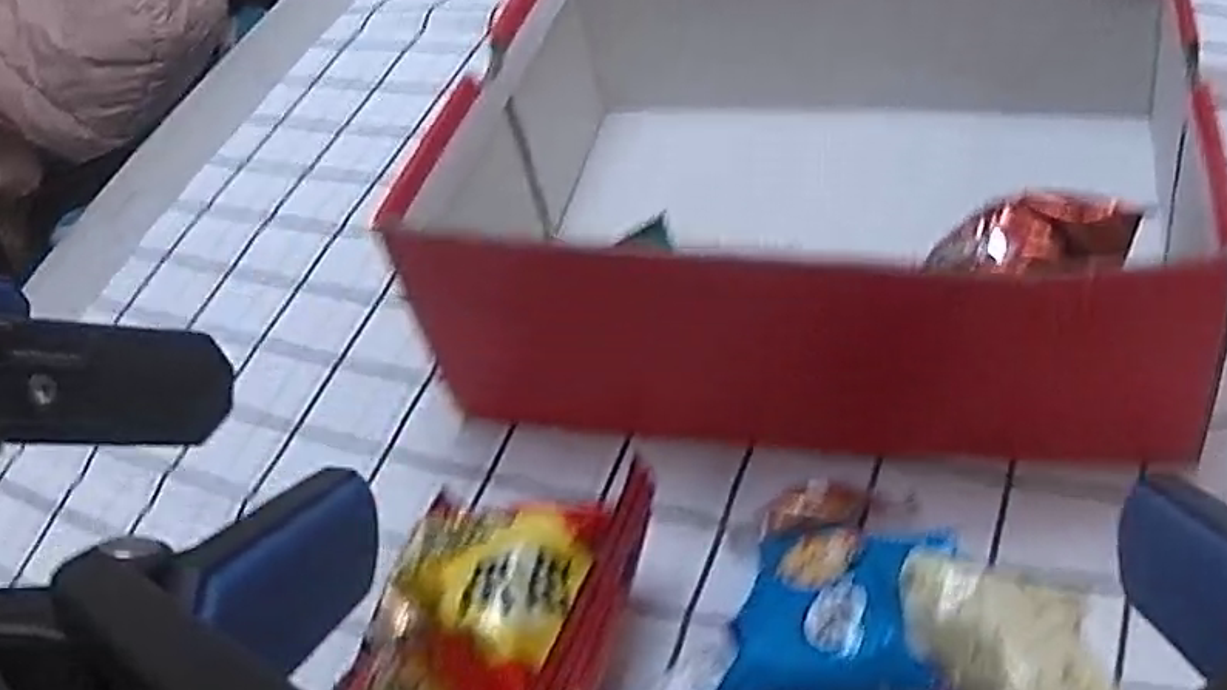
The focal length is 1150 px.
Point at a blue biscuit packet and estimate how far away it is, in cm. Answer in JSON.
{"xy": [832, 615], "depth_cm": 32.2}
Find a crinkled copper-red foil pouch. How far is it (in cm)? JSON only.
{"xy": [1033, 233], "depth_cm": 40.5}
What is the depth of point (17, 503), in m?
0.429
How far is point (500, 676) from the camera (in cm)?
29.8
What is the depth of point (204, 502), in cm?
42.4
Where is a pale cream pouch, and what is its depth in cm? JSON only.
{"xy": [1016, 652], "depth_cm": 28.7}
